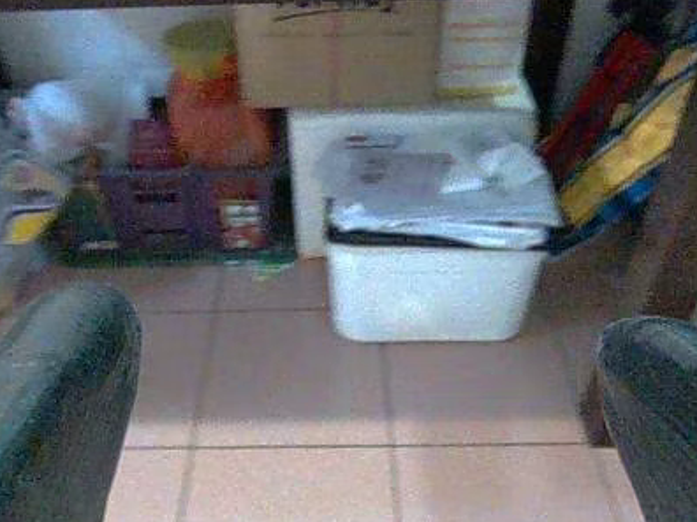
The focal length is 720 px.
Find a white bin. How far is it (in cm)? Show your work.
Pixel: (395, 294)
Edge pixels: (332, 290), (528, 299)
Size in pixels = √((528 - 332)² + (299 - 290)²) = 196 px
True size ≈ 27.6 cm
Distance = focal length · true size / size in pixels = 720 · 27.6 / 196 = 101.4 cm
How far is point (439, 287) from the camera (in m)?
0.981
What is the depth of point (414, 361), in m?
1.040
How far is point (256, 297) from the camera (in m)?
1.143
